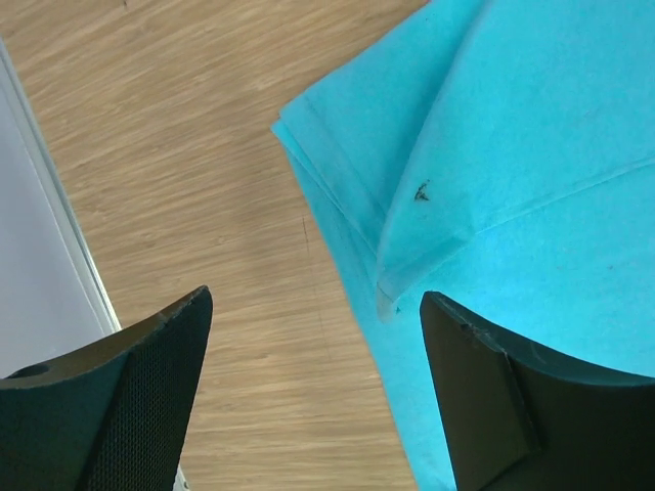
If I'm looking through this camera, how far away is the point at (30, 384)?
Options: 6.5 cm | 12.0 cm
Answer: 6.5 cm
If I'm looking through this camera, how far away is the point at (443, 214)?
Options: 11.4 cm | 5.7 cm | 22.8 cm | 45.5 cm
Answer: 22.8 cm
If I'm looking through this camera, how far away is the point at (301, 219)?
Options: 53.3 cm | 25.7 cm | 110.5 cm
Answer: 25.7 cm
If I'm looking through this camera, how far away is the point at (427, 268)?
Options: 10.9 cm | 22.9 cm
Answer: 22.9 cm
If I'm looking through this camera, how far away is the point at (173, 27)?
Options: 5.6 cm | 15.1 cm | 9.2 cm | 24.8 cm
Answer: 24.8 cm
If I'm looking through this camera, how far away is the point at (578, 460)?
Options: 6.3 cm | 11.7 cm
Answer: 6.3 cm
